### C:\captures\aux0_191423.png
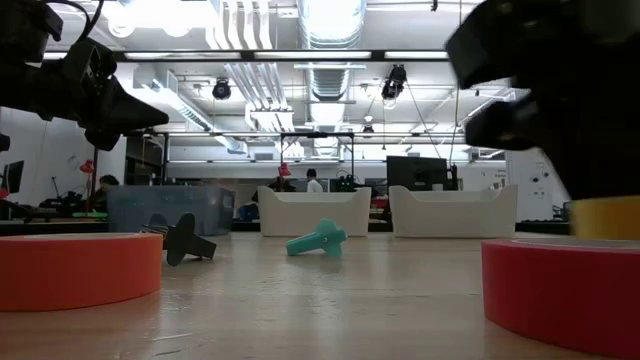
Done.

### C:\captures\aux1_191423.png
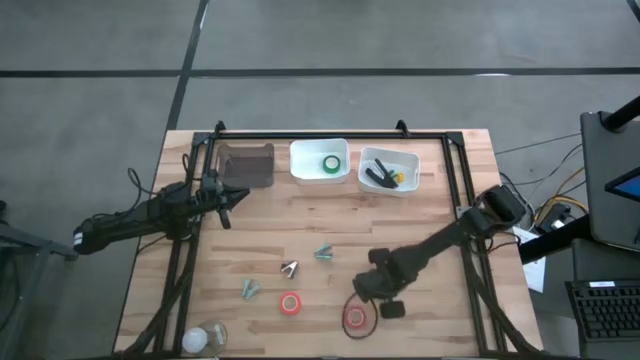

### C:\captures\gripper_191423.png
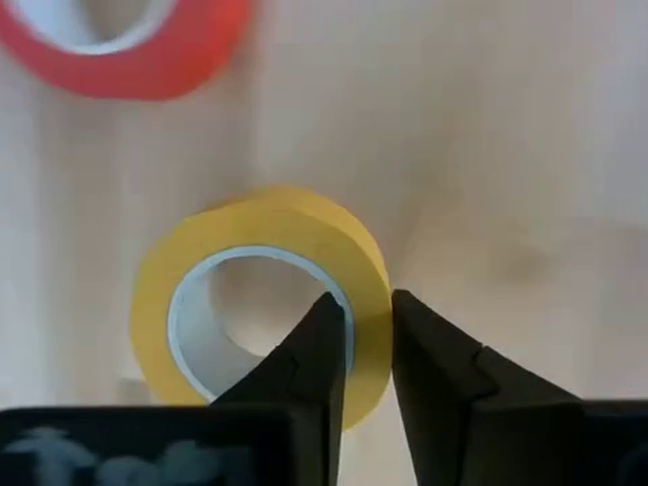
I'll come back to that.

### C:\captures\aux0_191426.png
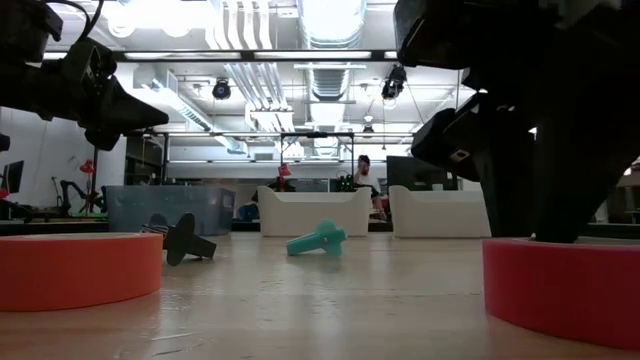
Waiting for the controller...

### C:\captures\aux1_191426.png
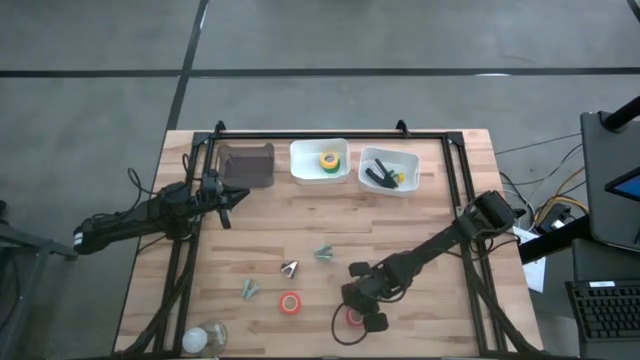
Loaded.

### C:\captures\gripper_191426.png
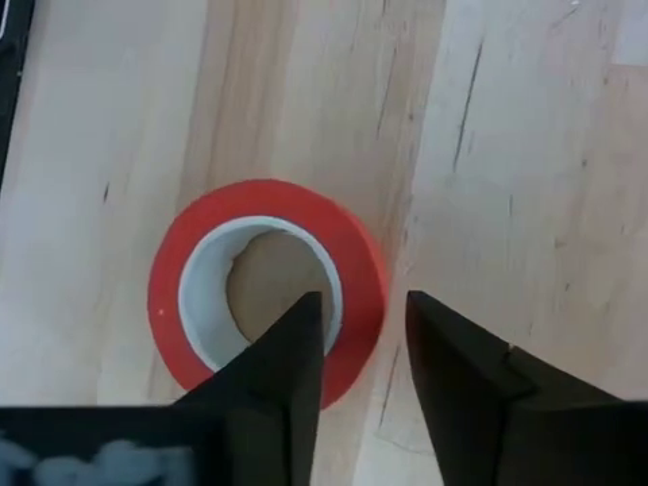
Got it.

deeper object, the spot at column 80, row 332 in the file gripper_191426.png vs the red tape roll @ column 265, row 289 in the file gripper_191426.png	the spot at column 80, row 332 in the file gripper_191426.png
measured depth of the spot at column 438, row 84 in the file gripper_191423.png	0.117m
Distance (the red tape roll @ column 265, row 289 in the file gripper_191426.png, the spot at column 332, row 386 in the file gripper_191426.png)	0.034m
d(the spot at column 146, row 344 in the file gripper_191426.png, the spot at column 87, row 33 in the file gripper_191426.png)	0.102m
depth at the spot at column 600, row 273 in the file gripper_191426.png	0.112m
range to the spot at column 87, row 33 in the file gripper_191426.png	0.143m
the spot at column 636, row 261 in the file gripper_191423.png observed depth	0.123m
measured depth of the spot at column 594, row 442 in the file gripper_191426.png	0.042m
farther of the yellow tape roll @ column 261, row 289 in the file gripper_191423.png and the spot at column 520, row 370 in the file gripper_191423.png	the yellow tape roll @ column 261, row 289 in the file gripper_191423.png
